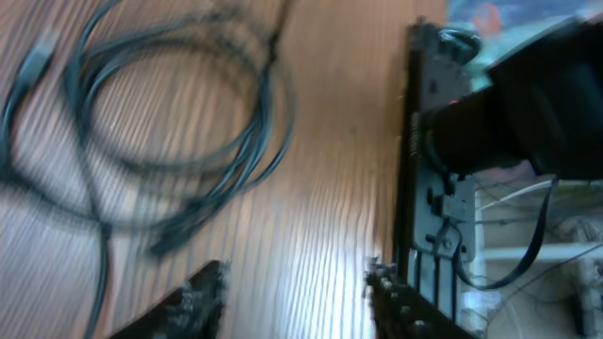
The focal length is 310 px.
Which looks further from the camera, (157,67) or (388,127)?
(388,127)

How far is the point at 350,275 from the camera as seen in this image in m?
0.234

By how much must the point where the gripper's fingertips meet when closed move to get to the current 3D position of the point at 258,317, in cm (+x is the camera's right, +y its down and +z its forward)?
(-2.8, 6.2, 10.3)

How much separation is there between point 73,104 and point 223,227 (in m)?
0.118

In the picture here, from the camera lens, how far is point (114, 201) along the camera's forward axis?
0.591ft

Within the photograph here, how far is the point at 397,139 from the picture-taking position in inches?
11.39

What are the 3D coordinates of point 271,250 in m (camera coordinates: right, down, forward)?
(-0.021, 0.056, 0.213)

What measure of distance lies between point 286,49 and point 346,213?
14.7 cm

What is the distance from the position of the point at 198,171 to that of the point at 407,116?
0.195 meters

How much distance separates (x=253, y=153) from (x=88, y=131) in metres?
0.103

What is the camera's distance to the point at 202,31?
232 millimetres

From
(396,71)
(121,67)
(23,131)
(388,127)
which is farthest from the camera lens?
(396,71)

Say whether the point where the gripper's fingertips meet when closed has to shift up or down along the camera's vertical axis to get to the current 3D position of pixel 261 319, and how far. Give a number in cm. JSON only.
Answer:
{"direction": "down", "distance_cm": 6.4}

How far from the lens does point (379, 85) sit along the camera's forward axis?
0.298 m

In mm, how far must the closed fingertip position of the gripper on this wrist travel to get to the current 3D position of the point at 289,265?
125

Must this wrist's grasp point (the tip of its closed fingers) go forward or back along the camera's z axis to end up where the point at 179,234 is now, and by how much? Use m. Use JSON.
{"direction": "forward", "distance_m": 0.095}

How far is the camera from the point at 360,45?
30.1 centimetres

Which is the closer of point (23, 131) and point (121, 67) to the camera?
point (23, 131)

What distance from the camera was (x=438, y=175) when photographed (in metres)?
0.259

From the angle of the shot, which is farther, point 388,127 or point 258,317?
point 388,127

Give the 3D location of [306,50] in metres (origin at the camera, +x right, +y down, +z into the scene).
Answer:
(0.004, -0.106, 0.270)

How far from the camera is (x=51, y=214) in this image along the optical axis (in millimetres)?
166

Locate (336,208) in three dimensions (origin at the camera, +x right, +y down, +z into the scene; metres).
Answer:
(0.027, 0.031, 0.243)

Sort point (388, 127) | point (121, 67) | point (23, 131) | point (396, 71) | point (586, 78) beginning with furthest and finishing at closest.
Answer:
point (396, 71)
point (388, 127)
point (121, 67)
point (23, 131)
point (586, 78)

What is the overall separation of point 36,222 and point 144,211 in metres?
0.052

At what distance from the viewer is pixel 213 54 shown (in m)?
0.231

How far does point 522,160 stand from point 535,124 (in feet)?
0.153
